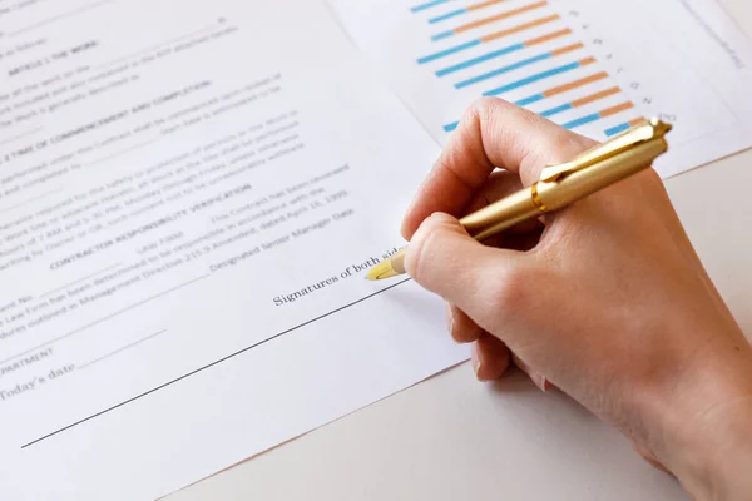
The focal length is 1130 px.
The direct distance between the pen clip at x=607, y=149 and the gold pen at x=558, y=187 works out to 26 mm.
The distance separating the point at x=389, y=99 and the point at x=252, y=362 is roughly 168 mm.
From the camera, the point at x=153, y=363 is more distant than the pen clip at x=607, y=149 by 102 mm.
Between the point at x=252, y=362 and the gold pen, the one lying at greater depth is the point at x=252, y=362.
Going straight from the point at x=153, y=363 to the point at x=79, y=25 covers 221 mm.
The camera's distance to the point at x=79, y=25 comes out to 629 mm.
From the lens, the point at x=389, y=99 is about 596 mm away.
